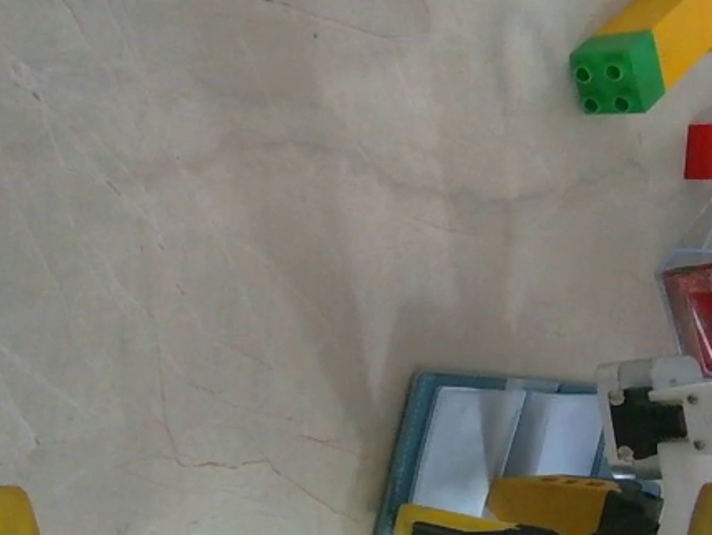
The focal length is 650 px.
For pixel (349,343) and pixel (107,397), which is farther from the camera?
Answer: Pixel (349,343)
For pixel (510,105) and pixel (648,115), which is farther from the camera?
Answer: Pixel (648,115)
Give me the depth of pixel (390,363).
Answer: 27.3 cm
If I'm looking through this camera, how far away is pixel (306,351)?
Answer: 24.7 cm
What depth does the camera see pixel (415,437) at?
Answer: 28.0 cm
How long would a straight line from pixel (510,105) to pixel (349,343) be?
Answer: 12.8 cm
